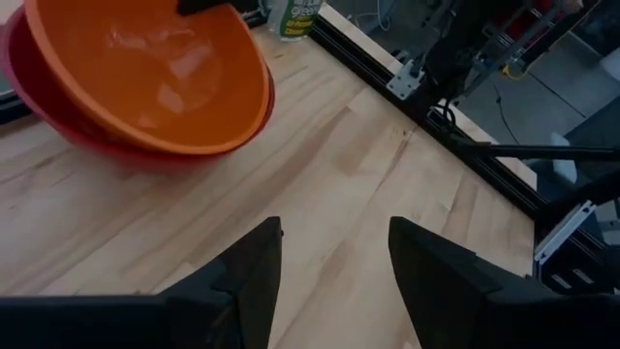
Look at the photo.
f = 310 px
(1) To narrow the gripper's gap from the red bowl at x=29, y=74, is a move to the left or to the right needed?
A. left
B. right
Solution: A
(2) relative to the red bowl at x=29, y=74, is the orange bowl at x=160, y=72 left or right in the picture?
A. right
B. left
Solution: A
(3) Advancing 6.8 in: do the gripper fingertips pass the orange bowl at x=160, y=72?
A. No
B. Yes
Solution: A
